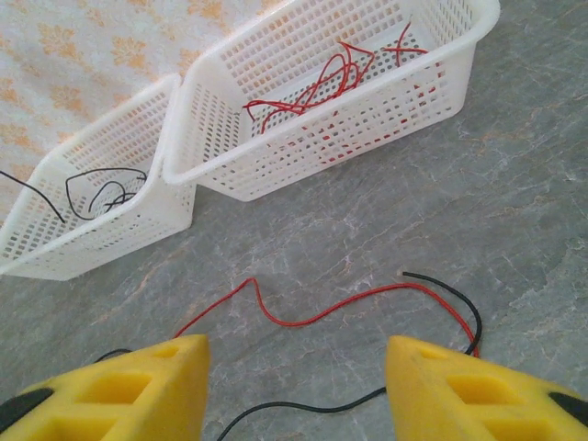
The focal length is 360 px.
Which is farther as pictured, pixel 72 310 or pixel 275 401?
pixel 72 310

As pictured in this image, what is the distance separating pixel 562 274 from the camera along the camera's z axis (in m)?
0.250

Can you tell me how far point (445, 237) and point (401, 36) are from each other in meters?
0.291

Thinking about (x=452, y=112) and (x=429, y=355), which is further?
(x=452, y=112)

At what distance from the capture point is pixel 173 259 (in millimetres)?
477

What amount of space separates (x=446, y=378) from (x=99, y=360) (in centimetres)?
48.7

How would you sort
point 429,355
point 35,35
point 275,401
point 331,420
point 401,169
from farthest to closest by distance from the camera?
point 35,35, point 401,169, point 275,401, point 331,420, point 429,355

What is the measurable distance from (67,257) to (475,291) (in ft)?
1.643

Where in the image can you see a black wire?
(318, 410)

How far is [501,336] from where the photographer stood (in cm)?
24.9

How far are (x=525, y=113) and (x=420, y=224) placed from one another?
144 mm

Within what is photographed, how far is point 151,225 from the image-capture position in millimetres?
455

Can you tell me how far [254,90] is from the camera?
552 mm

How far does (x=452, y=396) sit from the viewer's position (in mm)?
62

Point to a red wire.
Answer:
(308, 322)

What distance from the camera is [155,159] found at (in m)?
0.419

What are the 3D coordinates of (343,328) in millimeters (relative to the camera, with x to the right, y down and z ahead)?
(39, 96, 310)

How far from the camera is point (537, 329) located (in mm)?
240

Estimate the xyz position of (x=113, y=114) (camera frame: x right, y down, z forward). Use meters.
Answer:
(-0.304, -0.170, 0.589)
